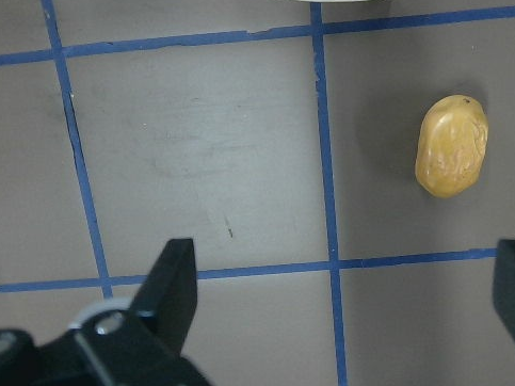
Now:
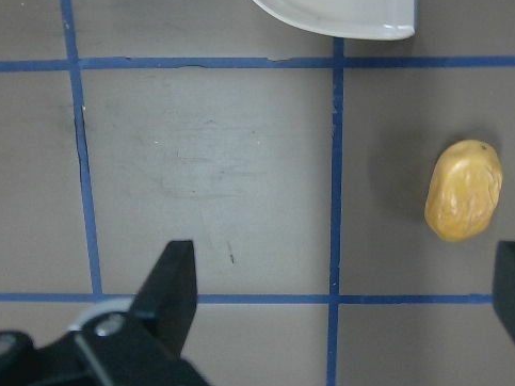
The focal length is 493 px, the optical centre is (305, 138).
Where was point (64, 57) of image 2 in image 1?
[48, 46]
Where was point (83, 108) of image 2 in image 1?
[72, 96]
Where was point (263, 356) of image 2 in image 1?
[270, 326]
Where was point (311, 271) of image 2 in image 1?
[309, 239]
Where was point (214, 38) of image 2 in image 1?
[192, 16]
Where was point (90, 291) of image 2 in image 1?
[97, 275]
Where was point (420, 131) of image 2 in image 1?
[405, 91]
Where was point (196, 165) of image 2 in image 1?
[187, 143]
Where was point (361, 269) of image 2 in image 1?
[358, 233]
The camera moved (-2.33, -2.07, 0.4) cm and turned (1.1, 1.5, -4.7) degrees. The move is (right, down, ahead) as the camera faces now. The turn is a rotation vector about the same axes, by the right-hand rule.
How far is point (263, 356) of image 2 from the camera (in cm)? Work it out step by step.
Match in image 1: (270, 326)
Lens distortion: small
Corrected for the turn = (270, 326) rotated by (-1.1, -1.5, 4.7) degrees = (241, 333)
Shift in y = 333 - 356 = -23 px
Pixels from centre = 333 - 138 = 195 px
Depth = (focal length × move down - pixels from centre × move ahead) / shift = (493 × (-2.07) - 195 × 0.4) / (-23) = (-1020.51 - 78) / (-23) = -1098.51 / (-23) = 47.8 cm
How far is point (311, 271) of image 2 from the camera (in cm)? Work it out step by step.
Match in image 1: (309, 239)
Lens distortion: small
Corrected for the turn = (309, 239) rotated by (-1.1, -1.5, 4.7) degrees = (287, 248)
Shift in x = 287 - 311 = -24 px
Pixels from centre = 287 - 305 = -18 px
Depth = (focal length × move right - pixels from centre × move ahead) / shift = (493 × (-2.33) - (-18) × 0.4) / (-24) = (-1148.69 - (-7.2)) / (-24) = -1141.49 / (-24) = 47.6 cm
